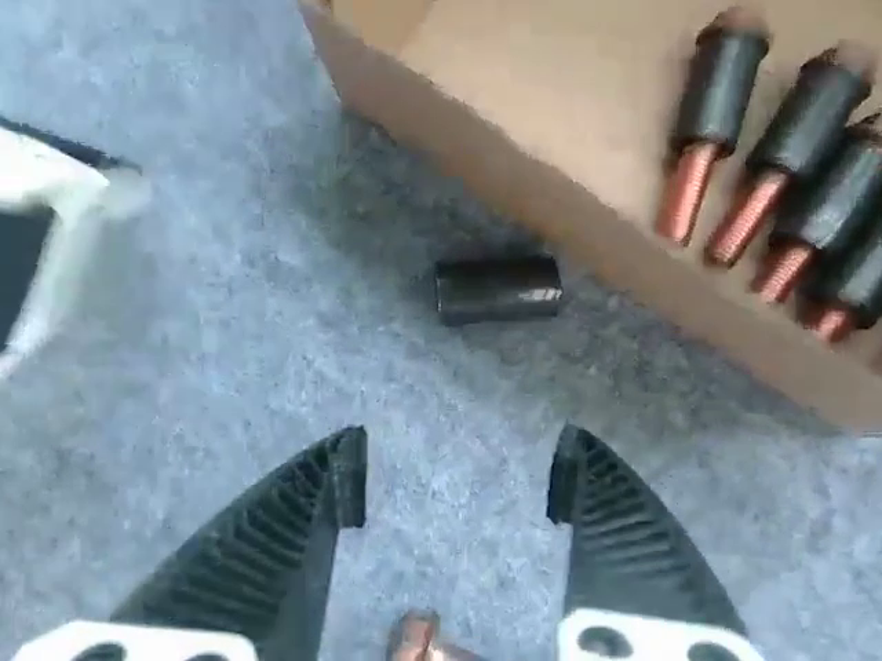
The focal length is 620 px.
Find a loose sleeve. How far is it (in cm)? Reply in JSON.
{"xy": [499, 289], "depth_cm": 18.3}
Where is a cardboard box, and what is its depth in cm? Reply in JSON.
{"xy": [579, 229], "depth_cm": 16.5}
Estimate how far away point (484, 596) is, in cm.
18.0
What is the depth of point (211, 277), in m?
0.201
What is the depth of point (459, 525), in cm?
18.3
